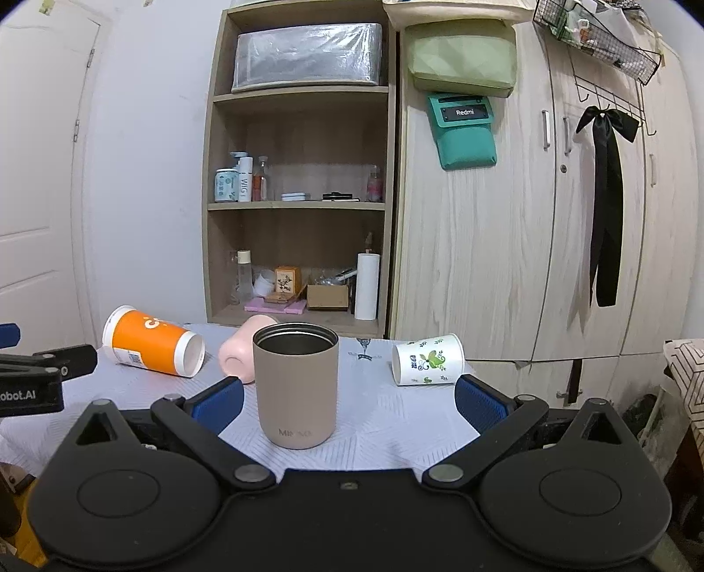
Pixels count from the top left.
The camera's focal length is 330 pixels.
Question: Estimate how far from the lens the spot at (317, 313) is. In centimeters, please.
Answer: About 92.0 cm

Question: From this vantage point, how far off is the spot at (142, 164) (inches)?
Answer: About 41.8 in

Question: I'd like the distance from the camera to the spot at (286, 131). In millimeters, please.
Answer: About 952 mm

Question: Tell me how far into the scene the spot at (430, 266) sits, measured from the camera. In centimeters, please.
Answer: About 72.2 cm

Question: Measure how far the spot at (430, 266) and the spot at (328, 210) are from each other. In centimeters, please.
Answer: About 44.3 cm

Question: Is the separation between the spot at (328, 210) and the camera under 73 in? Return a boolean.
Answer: True

